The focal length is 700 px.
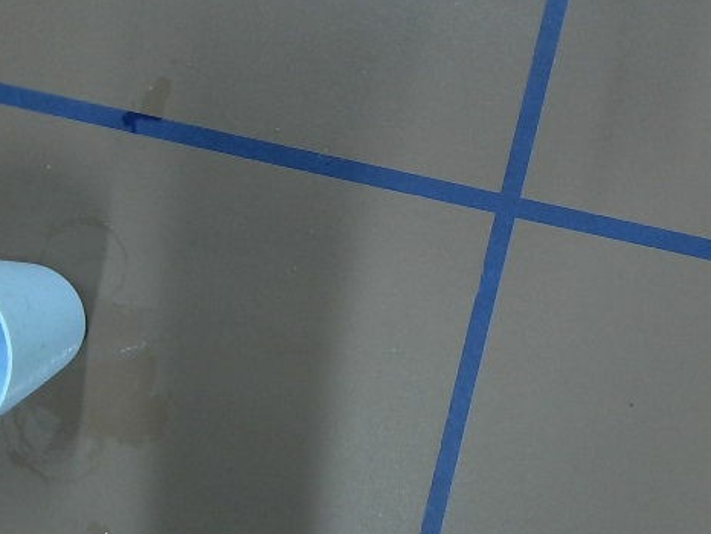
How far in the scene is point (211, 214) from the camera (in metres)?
0.352

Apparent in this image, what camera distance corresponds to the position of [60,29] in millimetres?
350

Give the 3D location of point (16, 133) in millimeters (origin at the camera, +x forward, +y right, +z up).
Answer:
(357, -166, 65)

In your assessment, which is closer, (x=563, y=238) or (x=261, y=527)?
(x=563, y=238)

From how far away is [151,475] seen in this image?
367mm

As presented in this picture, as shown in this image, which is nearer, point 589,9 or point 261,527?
point 589,9

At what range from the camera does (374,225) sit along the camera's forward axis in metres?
0.345

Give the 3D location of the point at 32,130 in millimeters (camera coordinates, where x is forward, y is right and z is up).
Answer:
(356, -157, 67)

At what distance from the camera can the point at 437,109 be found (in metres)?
0.338

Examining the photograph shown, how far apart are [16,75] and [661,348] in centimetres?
34.3

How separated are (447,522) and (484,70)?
22.6 cm

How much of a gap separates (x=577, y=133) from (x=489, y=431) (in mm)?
153

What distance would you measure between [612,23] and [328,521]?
0.283 metres

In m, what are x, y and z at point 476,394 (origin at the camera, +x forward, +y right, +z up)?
(0.349, 0.061, -0.064)

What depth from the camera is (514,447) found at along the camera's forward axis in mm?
350

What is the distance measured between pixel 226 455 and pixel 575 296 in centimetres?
19.3

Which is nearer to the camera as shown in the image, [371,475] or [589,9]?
[589,9]

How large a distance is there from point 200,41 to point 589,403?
0.853 ft

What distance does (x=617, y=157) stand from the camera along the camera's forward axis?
13.10 inches

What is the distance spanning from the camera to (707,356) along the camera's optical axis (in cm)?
33.7

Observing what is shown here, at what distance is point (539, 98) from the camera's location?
0.333 metres
